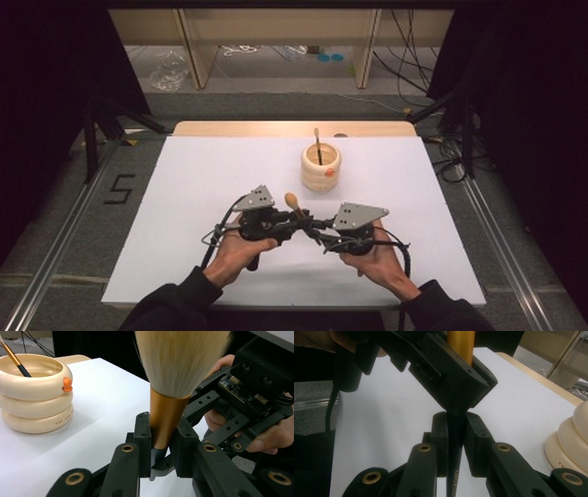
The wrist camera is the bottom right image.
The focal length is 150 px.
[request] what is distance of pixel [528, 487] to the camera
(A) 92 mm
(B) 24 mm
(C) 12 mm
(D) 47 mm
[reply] D
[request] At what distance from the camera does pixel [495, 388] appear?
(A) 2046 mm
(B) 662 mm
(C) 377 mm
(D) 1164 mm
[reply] C
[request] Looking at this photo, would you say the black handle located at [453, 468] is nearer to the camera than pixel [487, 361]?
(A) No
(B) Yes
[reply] B
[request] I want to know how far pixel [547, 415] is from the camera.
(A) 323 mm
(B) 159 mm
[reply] A
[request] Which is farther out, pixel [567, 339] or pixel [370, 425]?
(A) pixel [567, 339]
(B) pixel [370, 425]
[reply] A
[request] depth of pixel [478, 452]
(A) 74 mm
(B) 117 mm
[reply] A
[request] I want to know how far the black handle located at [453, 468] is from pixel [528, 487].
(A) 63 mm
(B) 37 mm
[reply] A
